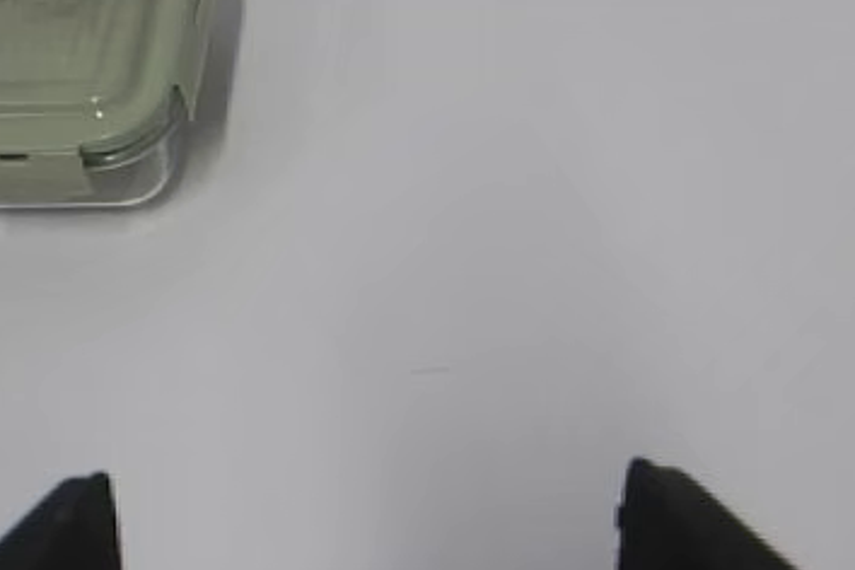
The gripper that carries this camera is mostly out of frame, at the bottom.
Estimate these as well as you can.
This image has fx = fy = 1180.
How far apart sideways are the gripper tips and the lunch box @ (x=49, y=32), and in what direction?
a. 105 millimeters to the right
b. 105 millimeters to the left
b
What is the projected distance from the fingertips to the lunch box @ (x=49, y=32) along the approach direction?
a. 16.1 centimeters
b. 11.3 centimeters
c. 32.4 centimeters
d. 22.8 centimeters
c
